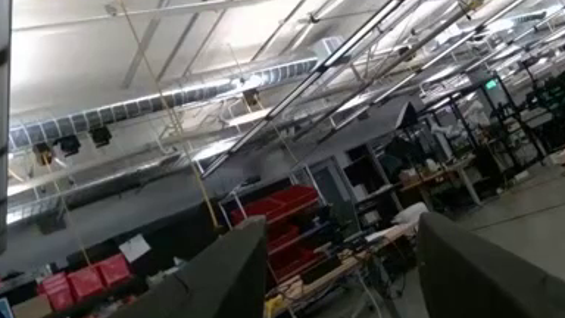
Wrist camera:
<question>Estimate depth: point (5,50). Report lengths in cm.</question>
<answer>191.2</answer>
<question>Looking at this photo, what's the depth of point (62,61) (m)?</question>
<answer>3.341</answer>
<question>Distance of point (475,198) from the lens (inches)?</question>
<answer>212.2</answer>
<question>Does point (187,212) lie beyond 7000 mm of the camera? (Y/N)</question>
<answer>N</answer>
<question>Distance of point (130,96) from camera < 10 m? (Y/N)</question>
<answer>Y</answer>
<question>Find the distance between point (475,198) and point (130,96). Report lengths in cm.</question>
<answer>386.3</answer>
